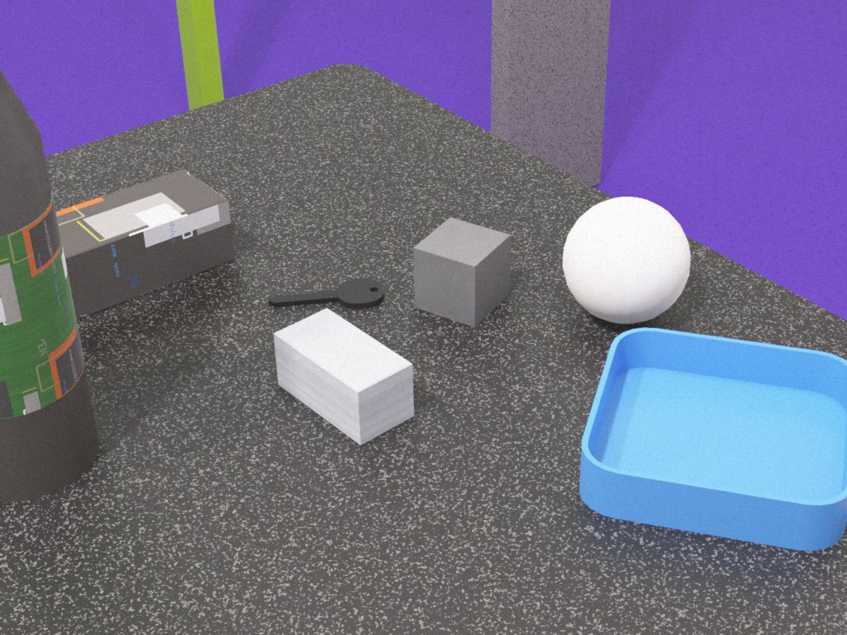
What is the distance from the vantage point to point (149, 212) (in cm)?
66.1

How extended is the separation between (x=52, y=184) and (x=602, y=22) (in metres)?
1.24

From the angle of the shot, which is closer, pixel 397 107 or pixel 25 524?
pixel 25 524

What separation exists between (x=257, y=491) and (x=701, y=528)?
6.70 inches

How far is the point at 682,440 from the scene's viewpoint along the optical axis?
56.0 centimetres

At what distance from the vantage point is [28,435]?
20.79 inches

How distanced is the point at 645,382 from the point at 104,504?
0.23 m

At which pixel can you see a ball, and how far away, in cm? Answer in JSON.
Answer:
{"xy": [626, 260], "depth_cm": 59.9}

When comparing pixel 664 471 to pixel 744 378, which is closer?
pixel 664 471

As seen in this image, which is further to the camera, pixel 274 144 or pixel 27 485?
pixel 274 144

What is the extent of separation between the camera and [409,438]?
1.870 ft

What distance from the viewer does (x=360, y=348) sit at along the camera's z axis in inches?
22.67

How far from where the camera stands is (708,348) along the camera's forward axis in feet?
1.93

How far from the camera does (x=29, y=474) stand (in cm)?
53.7

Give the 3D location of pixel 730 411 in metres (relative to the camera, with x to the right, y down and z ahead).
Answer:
(0.127, 0.039, 0.575)

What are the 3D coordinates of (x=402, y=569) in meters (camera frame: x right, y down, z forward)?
(-0.008, 0.091, 0.507)

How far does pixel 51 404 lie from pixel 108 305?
0.13 meters

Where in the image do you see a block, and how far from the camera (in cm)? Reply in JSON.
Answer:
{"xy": [344, 375], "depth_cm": 56.0}

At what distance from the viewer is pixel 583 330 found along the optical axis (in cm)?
63.2
